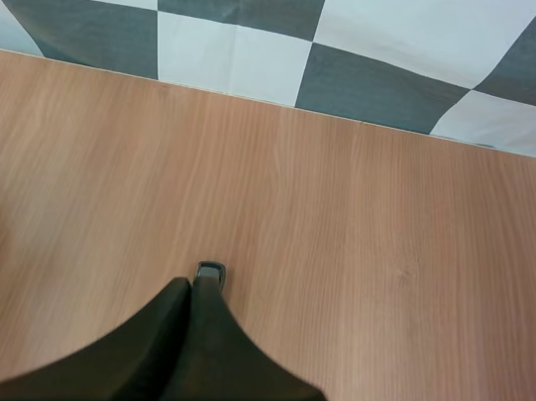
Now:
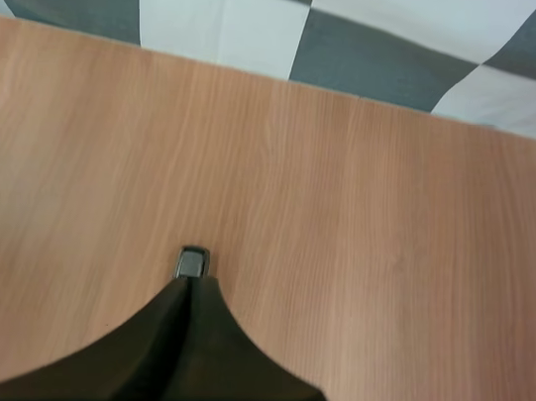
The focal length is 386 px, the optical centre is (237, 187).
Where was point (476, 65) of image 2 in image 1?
[467, 91]
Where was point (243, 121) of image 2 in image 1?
[253, 146]
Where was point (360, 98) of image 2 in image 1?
[362, 123]
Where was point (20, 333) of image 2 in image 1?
[50, 344]
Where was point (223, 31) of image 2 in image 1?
[234, 65]
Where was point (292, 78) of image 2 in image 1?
[298, 106]
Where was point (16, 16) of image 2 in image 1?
[46, 57]
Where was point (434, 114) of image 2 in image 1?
[432, 136]
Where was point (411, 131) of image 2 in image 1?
[411, 152]
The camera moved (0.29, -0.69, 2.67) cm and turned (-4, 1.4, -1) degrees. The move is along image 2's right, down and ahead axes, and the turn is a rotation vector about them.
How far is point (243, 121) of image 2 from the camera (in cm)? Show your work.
In image 1: (253, 146)
Lens distortion: small
Without the rotation = (253, 146) rotated by (4, -1.4, 1) degrees = (245, 119)
Shift in x = 245 - 243 = 2 px, too small to triangulate
Depth by eye: about 37.9 cm
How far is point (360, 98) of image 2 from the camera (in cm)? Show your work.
In image 1: (362, 123)
Lens distortion: small
Without the rotation = (362, 123) rotated by (4, -1.4, 1) degrees = (355, 98)
Shift in x = 355 - 360 = -5 px, too small to triangulate
Depth by eye: about 40.5 cm
